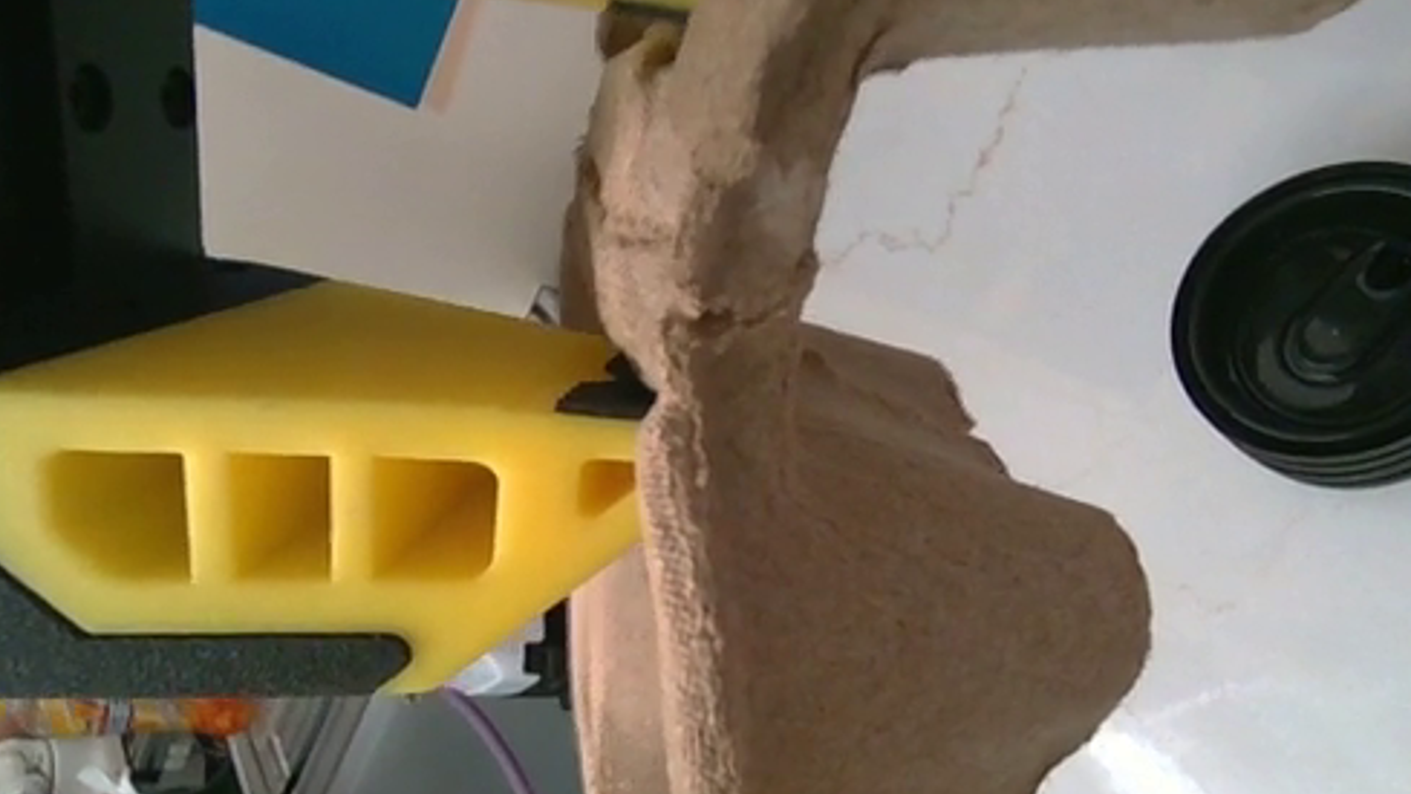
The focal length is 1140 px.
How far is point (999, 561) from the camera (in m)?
0.098
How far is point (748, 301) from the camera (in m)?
0.074
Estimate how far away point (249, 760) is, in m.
1.060
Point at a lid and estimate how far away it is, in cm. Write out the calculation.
Location: (1354, 307)
Endpoints: (1301, 176), (1401, 477)
Apparent size = √((1401 − 1301)² + (477 − 176)²) = 317 px
Physical size ≈ 9.6 cm
Distance = focal length × physical size / apparent size = 1140 × 9.6 / 317 = 34.5 cm
